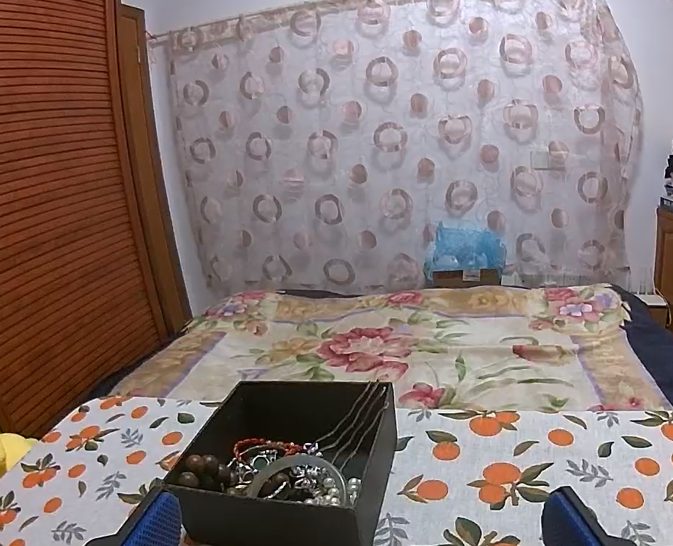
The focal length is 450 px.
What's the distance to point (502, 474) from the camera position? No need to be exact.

281 mm

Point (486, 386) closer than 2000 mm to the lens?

yes

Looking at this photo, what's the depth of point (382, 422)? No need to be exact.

283 mm

